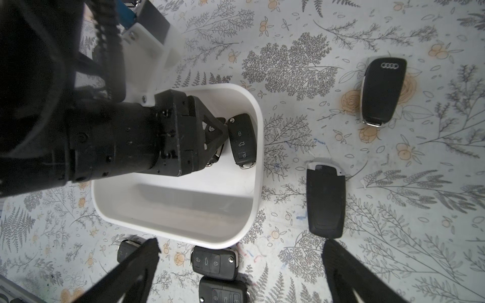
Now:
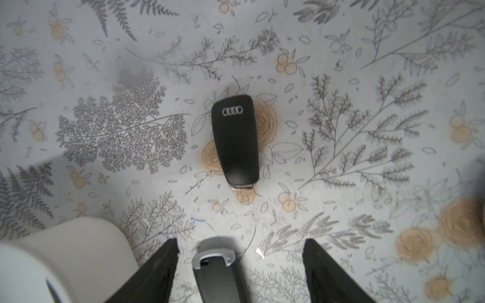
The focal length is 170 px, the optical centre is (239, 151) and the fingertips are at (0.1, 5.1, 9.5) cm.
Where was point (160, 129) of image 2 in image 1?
[316, 73]
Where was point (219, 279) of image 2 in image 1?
[328, 182]
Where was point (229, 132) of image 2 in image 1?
[380, 82]
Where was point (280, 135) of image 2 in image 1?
[415, 100]
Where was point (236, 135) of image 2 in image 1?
[384, 85]
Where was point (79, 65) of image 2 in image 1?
[277, 24]
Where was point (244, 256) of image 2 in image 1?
[348, 181]
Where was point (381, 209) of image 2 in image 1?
out of view
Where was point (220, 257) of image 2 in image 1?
[333, 168]
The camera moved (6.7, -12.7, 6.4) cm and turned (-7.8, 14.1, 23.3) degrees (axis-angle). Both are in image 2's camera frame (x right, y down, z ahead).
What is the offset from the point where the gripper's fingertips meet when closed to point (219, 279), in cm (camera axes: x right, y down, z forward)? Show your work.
In image 1: (328, 182)
Lens distortion: small
Corrected for the turn = (328, 182) rotated by (7.8, -14.1, -23.3) degrees = (281, 131)
Disparity in y = 131 - 279 = -148 px
Pixels from centre = 131 - 151 = -20 px
Depth = (focal length × move down - pixels from centre × move ahead) / disparity = (170 × (-12.7) - (-20) × 6.4) / (-148) = (-2159 - (-128)) / (-148) = -2031 / (-148) = 13.7 cm
Right of the camera ≈ -1.6 cm
Down from the camera ≈ 9.6 cm
Offset = (right, down, depth) - fingertips = (-1.6, 9.6, 13.7) - (0.1, 5.1, 9.5) = (-1.7, 4.5, 4.2) cm
Is that point where the fingertips would close? no
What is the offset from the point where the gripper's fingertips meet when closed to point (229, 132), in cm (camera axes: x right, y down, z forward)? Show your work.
In image 1: (380, 82)
Lens distortion: small
Corrected for the turn = (380, 82) rotated by (7.8, -14.1, -23.3) degrees = (291, 25)
Disparity in y = 25 - 132 = -107 px
Pixels from centre = 25 - 151 = -126 px
Depth = (focal length × move down - pixels from centre × move ahead) / disparity = (170 × (-12.7) - (-126) × 6.4) / (-107) = (-2159 - (-806.4)) / (-107) = -1352.6 / (-107) = 12.6 cm
Right of the camera = (x - centre x) × depth / focal length = (229 - 239) × 12.6 / 170 = -0.7 cm
Down from the camera = (y - centre y) × depth / focal length = (132 - 151) × 12.6 / 170 = -1.4 cm
Offset = (right, down, depth) - fingertips = (-0.7, -1.4, 12.6) - (0.1, 5.1, 9.5) = (-0.8, -6.5, 3.1) cm
Is that point where the fingertips would close? no
